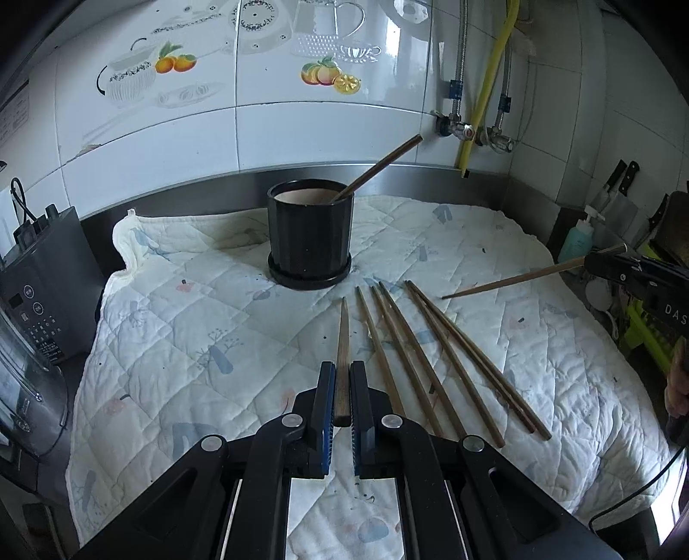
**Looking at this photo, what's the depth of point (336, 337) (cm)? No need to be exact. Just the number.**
27

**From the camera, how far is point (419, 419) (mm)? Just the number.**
202

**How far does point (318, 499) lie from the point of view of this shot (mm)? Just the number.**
149

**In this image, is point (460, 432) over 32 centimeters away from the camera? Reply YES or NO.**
NO

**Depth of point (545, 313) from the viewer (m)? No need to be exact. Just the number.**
0.31

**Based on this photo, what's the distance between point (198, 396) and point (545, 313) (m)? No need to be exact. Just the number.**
0.45

